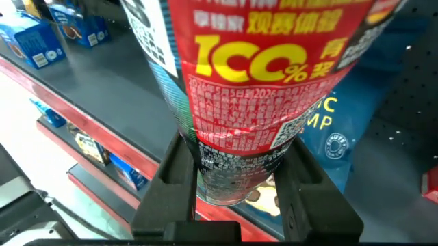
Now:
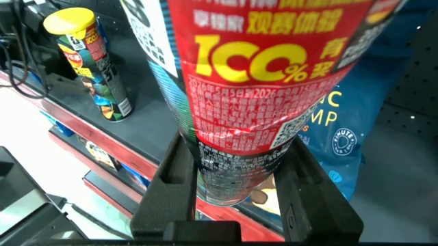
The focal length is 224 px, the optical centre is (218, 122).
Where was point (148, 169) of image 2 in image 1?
[141, 163]
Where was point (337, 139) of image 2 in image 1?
[329, 143]
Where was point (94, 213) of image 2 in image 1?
[75, 209]
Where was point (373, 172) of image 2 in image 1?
[359, 180]
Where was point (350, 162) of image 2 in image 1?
[340, 166]
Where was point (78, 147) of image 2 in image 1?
[66, 140]
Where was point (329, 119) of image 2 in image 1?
[324, 123]
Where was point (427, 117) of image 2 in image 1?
[412, 131]
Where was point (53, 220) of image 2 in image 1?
[35, 209]
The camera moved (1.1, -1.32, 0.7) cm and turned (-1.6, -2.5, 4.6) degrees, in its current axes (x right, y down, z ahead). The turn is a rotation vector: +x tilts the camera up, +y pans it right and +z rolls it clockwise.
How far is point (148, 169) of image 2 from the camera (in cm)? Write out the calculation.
Match in image 1: (141, 163)
Lens distortion: small
Corrected for the turn = (141, 163) rotated by (1.6, 2.5, -4.6) degrees = (155, 162)
Disparity in x = 155 - 148 = 7 px, too small to triangulate
Depth by eye ≈ 41.9 cm
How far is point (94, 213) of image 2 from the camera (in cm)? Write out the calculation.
Match in image 1: (75, 209)
Lens distortion: small
Corrected for the turn = (75, 209) rotated by (1.6, 2.5, -4.6) degrees = (97, 210)
Disparity in x = 97 - 94 = 3 px, too small to triangulate
Depth by eye ≈ 131.7 cm
